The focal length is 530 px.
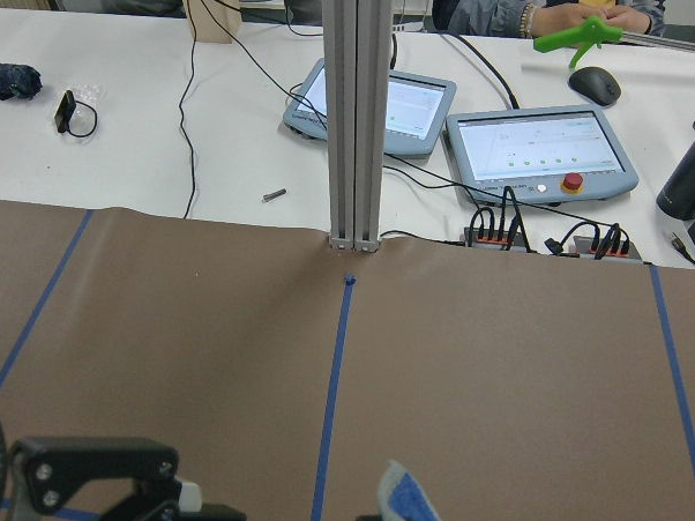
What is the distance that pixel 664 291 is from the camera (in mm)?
698

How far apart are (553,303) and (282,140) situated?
1.938 feet

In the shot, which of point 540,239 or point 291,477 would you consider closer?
point 291,477

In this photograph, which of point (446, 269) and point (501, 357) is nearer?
point (501, 357)

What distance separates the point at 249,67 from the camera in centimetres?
116.3

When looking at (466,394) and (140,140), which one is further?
(140,140)

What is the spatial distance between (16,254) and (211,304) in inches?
11.73

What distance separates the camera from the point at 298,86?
1125mm

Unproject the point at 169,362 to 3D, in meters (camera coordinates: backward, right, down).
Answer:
(-0.646, -0.216, 0.123)

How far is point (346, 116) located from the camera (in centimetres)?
55.2

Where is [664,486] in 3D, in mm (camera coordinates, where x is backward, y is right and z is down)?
(-560, 330, 236)

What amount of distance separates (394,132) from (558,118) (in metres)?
0.313

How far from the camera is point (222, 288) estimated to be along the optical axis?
706 mm

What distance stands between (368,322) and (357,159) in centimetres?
20.7

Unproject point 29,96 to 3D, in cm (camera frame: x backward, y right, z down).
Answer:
(-109.6, -66.1, -34.1)

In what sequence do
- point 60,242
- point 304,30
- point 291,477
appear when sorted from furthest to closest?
1. point 304,30
2. point 60,242
3. point 291,477

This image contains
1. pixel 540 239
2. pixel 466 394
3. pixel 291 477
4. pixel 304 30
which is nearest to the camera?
pixel 291 477

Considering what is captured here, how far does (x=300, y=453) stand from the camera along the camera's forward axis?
0.583 meters

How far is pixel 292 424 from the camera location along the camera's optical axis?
60.0cm

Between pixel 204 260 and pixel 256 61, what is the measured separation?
625 mm

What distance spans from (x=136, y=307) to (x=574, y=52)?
3.478 ft

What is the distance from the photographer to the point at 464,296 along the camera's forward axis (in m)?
0.696

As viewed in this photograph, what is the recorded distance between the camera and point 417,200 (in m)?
0.936
